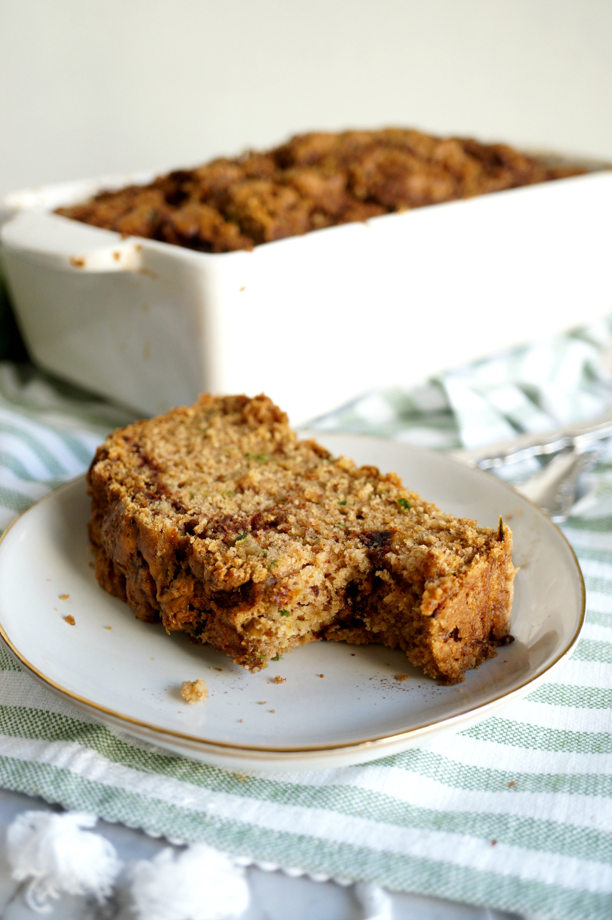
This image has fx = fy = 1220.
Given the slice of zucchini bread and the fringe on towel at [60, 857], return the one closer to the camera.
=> the fringe on towel
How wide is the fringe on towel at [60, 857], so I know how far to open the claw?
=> 26 mm
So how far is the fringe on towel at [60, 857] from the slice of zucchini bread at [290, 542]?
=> 97 mm
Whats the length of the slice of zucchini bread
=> 115 mm
